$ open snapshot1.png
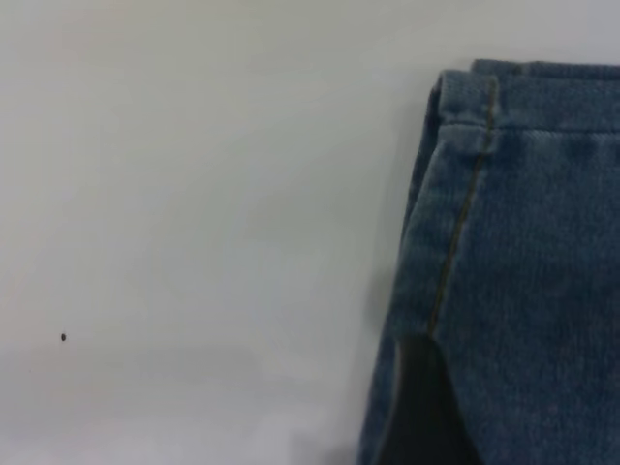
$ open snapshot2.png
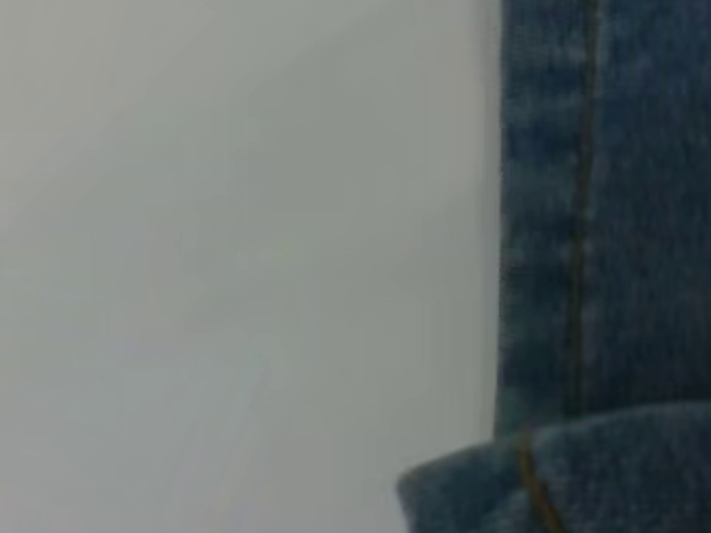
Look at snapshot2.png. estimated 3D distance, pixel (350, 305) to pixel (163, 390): 0.038 m.
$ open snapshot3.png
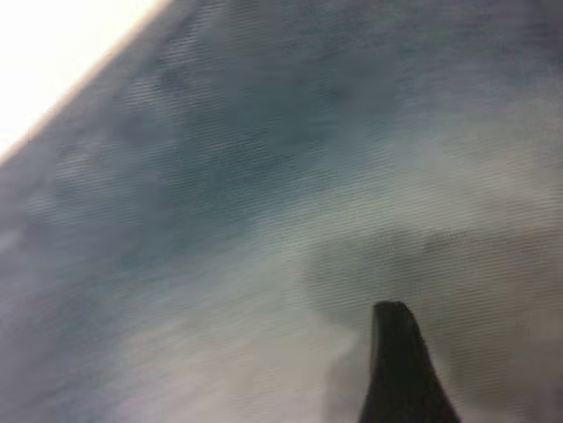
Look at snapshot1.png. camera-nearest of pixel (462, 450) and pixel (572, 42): Pixel (462, 450).
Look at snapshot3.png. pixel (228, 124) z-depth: 0.159 m.
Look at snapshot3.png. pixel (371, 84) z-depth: 0.156 m.
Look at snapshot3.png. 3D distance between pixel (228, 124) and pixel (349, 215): 0.045 m.
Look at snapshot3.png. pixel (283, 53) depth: 0.162 m.
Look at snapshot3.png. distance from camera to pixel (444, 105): 0.153 m.
